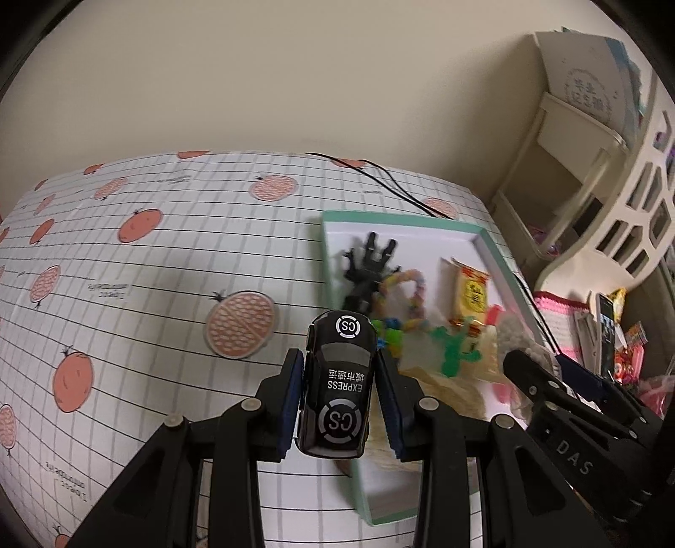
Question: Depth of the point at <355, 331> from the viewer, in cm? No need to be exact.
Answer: 12 cm

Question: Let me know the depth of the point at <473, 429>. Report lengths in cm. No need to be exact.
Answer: 7 cm

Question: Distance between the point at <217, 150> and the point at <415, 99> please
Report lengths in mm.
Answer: 373 mm

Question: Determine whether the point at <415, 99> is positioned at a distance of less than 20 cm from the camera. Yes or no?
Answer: no

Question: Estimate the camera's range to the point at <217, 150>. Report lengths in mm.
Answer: 405 mm

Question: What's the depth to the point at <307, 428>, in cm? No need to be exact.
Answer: 10 cm

